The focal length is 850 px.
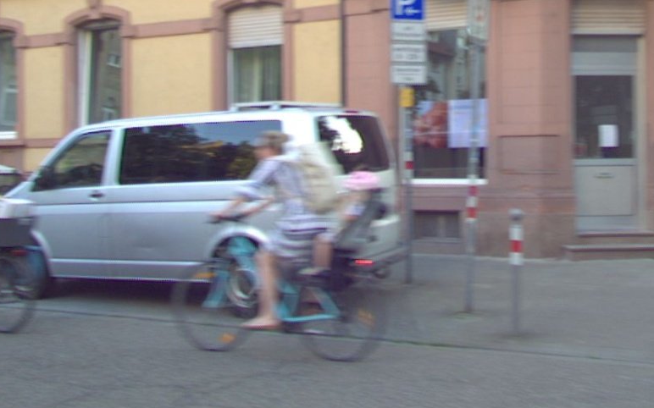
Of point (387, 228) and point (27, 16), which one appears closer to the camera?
point (387, 228)

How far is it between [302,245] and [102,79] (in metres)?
11.8

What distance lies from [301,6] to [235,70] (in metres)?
1.81

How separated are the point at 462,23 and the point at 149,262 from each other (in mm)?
5710

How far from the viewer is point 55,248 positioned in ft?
25.5

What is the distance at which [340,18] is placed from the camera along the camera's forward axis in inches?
503

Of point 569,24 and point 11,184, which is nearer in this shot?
point 11,184

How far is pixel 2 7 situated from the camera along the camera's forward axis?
54.1ft

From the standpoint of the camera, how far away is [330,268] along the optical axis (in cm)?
649

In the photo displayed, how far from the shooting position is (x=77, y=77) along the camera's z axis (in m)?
15.8

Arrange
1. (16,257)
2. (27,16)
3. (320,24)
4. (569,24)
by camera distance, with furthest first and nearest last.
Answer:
1. (27,16)
2. (320,24)
3. (569,24)
4. (16,257)

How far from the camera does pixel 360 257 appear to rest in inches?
239

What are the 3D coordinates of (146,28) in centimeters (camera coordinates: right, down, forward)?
(-307, -295, 1469)

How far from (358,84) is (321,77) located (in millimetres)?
793

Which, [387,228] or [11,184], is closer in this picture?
[387,228]

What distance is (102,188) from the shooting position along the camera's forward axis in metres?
8.97

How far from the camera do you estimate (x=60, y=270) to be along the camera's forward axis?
7.66 m

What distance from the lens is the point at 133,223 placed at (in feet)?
28.6

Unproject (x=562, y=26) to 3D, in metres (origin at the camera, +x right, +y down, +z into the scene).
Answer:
(3.17, -2.30, 11.00)

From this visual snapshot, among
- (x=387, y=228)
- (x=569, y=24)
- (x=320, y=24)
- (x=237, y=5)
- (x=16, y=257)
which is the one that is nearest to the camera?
(x=387, y=228)

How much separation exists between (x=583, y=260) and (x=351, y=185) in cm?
570

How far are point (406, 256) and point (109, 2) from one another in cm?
1082

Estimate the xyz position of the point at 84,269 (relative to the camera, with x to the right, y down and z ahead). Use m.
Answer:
(-2.51, 0.66, 9.14)
